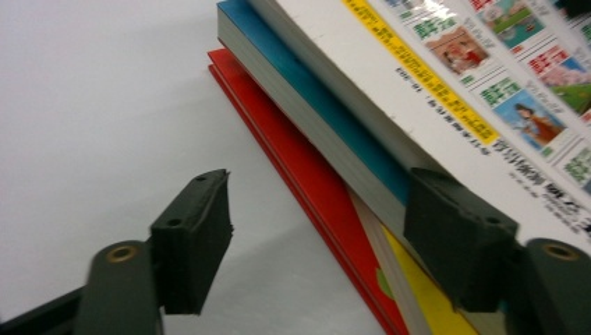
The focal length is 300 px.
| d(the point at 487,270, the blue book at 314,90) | 91 millimetres. |
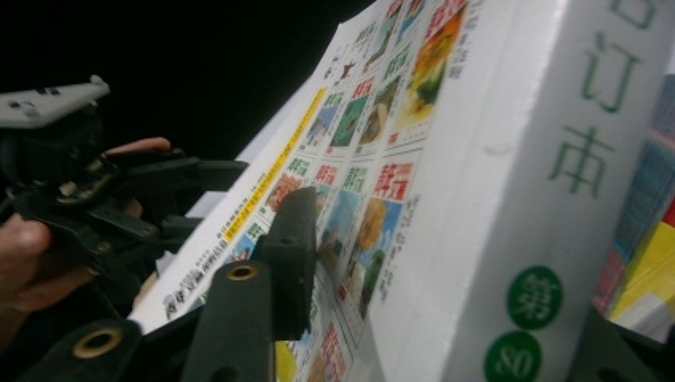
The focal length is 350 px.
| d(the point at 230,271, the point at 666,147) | 131 millimetres. |
